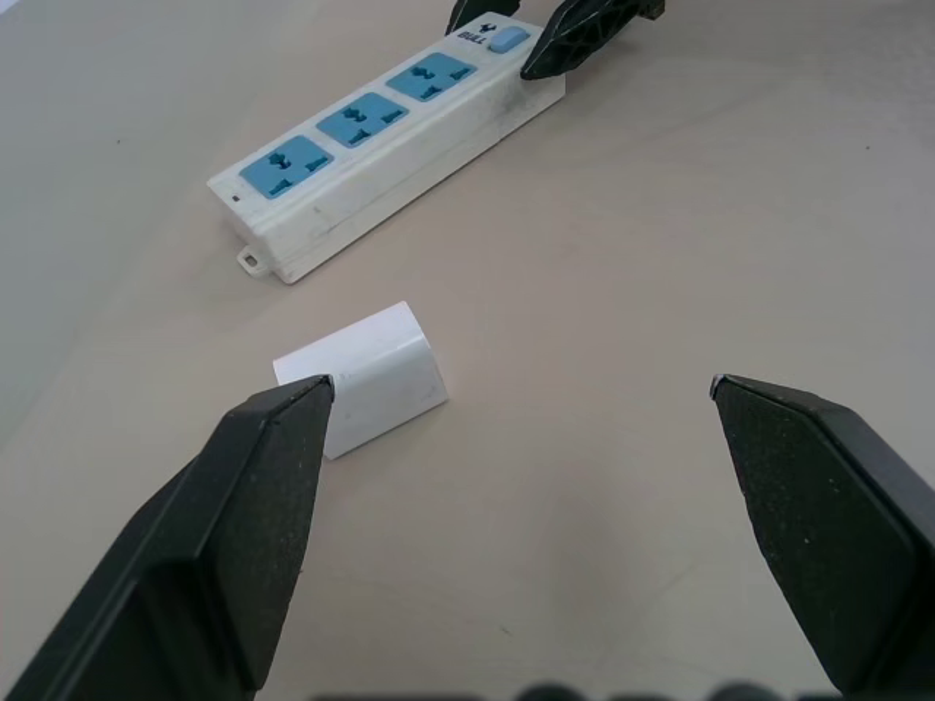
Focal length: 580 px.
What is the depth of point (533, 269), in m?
0.235
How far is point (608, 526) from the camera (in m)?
0.164
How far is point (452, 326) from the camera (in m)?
0.225
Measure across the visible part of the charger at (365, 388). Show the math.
True span ≈ 3.7 cm
Edge pixels: (337, 332), (386, 430)
Span in pixels = sqrt((386 - 337)^2 + (430 - 332)^2) = 110 px
